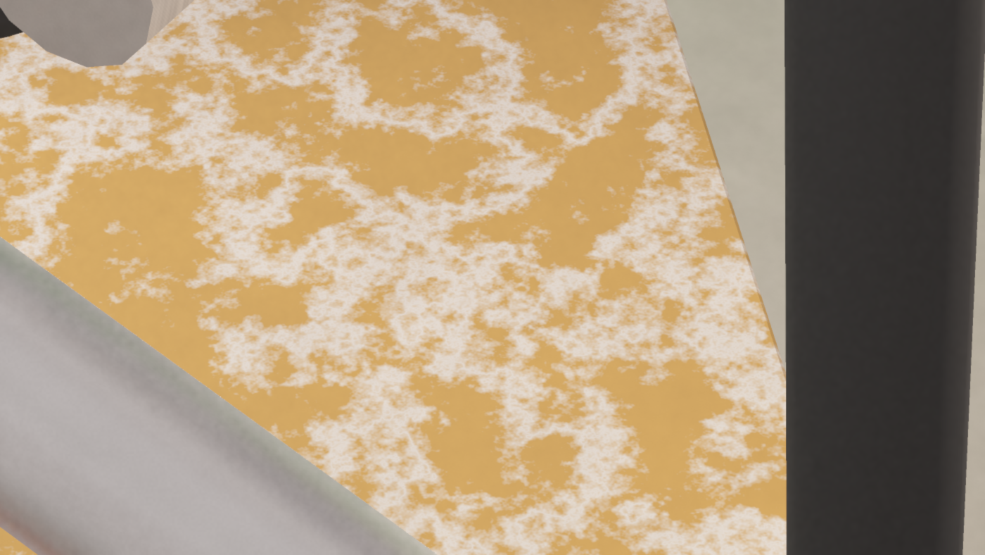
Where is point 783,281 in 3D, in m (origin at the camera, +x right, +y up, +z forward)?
(0.232, -0.003, 2.525)

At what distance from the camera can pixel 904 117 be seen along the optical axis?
0.789m

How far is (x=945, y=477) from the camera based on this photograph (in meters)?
0.874

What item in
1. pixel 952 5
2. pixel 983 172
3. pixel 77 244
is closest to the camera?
pixel 952 5

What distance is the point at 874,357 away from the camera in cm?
83.8

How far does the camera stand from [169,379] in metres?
0.741

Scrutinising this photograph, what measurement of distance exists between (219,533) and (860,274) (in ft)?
0.640

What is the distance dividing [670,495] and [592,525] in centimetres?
4.1

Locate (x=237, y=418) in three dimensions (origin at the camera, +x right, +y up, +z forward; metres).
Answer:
(-0.060, -0.033, 0.744)

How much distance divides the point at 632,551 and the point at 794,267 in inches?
23.20

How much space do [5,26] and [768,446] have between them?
1.926 feet

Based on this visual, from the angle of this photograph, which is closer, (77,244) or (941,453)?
(941,453)

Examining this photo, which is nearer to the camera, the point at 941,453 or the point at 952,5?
the point at 952,5

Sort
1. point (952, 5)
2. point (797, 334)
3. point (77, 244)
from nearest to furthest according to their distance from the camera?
point (952, 5) < point (797, 334) < point (77, 244)

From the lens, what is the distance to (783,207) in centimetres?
259.4

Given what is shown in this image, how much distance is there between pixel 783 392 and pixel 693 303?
0.074 metres

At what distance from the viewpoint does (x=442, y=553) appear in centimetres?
141.2

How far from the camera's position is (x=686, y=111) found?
165.4 centimetres

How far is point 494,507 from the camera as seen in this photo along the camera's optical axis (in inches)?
56.46

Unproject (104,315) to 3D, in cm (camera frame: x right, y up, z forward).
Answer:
(-9.2, -0.9, 75.0)

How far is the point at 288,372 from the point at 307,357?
14 mm

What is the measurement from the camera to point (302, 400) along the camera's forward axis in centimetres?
148.5

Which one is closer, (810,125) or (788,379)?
(810,125)
